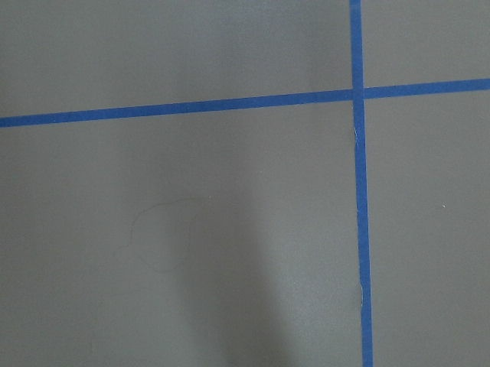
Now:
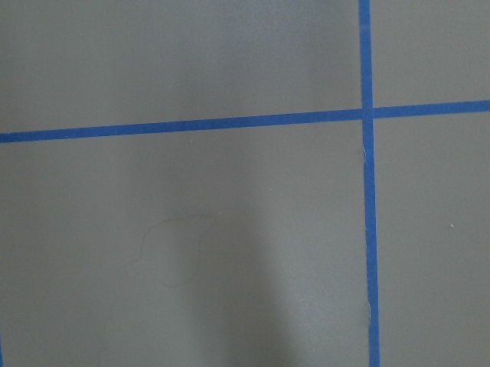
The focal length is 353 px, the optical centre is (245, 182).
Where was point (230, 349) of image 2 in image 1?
[222, 333]
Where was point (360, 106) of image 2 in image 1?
[351, 87]
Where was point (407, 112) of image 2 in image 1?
[398, 92]
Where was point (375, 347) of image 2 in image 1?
[368, 330]
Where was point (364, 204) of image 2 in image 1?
[355, 186]
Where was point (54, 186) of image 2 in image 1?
[43, 172]
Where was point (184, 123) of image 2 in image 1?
[173, 106]
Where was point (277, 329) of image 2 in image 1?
[269, 313]
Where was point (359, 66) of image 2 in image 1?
[349, 46]
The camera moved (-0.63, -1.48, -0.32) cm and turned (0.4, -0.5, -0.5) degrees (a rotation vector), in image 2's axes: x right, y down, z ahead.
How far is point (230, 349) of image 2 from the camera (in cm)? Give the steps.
Match in image 1: (222, 333)
Lens distortion: small
Corrected for the turn = (222, 333) rotated by (-0.4, 0.5, 0.5) degrees = (224, 336)
Disparity in y = 336 - 349 = -13 px
Pixels from centre = 336 - 182 = 154 px
Depth = (focal length * move down - pixels from centre * move ahead) / disparity = (353 * (-1.48) - 154 * (-0.32)) / (-13) = (-522.44 - (-49.28)) / (-13) = -473.16 / (-13) = 36.4 cm
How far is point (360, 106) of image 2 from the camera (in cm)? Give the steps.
Match in image 1: (351, 87)
Lens distortion: small
Corrected for the turn = (351, 87) rotated by (-0.4, 0.5, 0.5) degrees = (355, 90)
Disparity in y = 90 - 106 = -16 px
Pixels from centre = 90 - 182 = -92 px
Depth = (focal length * move down - pixels from centre * move ahead) / disparity = (353 * (-1.48) - (-92) * (-0.32)) / (-16) = (-522.44 - 29.44) / (-16) = -551.88 / (-16) = 34.5 cm
